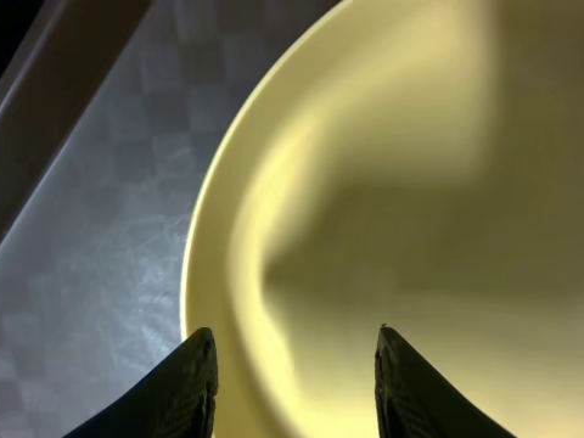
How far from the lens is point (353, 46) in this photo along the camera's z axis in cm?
9.5

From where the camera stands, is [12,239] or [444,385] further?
[12,239]

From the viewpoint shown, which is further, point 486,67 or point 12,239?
point 12,239

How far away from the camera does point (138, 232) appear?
120 mm

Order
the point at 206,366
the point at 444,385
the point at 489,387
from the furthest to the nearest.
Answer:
the point at 489,387, the point at 206,366, the point at 444,385

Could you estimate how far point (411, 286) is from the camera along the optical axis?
110 millimetres

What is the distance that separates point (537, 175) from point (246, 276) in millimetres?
82

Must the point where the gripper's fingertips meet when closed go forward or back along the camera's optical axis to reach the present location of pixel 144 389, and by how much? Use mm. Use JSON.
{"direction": "back", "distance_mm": 25}

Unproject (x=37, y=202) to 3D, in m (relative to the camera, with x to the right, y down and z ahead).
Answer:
(-0.079, -0.005, 0.121)

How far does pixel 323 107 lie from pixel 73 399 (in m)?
0.126

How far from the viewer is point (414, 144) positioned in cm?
10.3

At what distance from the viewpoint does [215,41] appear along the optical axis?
4.24 inches

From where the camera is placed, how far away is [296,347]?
0.370 feet

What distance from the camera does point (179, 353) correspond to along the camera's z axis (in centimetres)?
8.5

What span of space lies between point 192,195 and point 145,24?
0.049m

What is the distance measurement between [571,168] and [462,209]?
0.095 ft

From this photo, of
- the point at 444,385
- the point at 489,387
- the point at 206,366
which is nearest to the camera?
the point at 444,385

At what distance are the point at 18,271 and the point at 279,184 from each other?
91 mm

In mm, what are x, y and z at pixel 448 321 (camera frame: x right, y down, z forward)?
(44, 29, 111)

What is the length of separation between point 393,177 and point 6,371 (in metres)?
0.143

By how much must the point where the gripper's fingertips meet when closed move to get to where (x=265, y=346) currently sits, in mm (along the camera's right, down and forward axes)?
(-7, 2, 17)

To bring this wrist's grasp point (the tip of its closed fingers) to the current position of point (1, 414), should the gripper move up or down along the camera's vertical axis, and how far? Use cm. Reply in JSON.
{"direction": "down", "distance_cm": 3.4}

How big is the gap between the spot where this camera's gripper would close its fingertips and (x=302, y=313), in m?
0.019

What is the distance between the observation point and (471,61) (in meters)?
0.098

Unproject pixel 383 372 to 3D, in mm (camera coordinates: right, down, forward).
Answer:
(20, 34, 88)

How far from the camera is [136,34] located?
10.9 cm

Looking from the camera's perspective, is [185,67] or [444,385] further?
[185,67]
